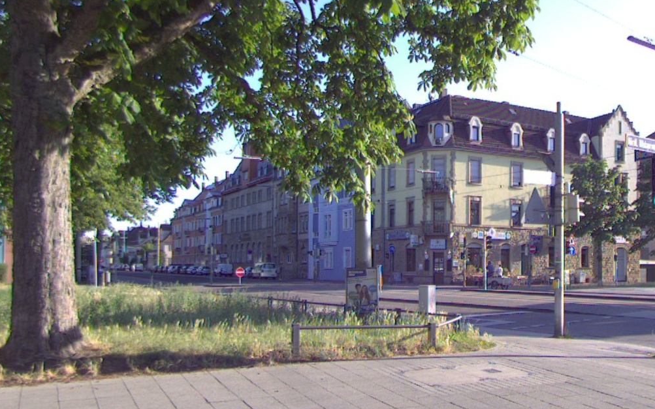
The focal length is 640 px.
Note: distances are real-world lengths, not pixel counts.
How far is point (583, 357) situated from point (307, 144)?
19.5 ft

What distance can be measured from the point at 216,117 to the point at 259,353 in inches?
230

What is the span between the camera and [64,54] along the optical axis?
8003mm

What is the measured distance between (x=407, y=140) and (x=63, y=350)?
51655 mm

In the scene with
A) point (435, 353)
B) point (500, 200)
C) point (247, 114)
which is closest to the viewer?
point (435, 353)

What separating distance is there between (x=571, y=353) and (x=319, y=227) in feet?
214

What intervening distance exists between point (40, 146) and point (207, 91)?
4942 mm

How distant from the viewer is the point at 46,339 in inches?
305

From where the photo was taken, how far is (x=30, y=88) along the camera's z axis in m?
7.75

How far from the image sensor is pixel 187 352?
26.2 ft

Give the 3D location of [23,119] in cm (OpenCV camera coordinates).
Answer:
(-324, -87, 779)

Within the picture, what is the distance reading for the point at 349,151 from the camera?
34.3ft

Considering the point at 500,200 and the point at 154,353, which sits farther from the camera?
the point at 500,200

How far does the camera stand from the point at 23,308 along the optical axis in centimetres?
771

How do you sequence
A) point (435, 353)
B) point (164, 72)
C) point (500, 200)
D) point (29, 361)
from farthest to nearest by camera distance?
point (500, 200) → point (164, 72) → point (435, 353) → point (29, 361)

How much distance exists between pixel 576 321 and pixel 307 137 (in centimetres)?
822

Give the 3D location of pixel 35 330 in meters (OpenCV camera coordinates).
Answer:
(-3.15, 1.35, 7.68)

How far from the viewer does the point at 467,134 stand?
182ft

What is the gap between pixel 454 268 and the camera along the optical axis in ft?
177

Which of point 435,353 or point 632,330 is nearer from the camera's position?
point 435,353

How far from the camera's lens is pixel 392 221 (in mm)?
59305

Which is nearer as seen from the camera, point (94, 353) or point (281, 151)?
point (94, 353)

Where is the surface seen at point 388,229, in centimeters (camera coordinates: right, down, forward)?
(574, 225, 5964)
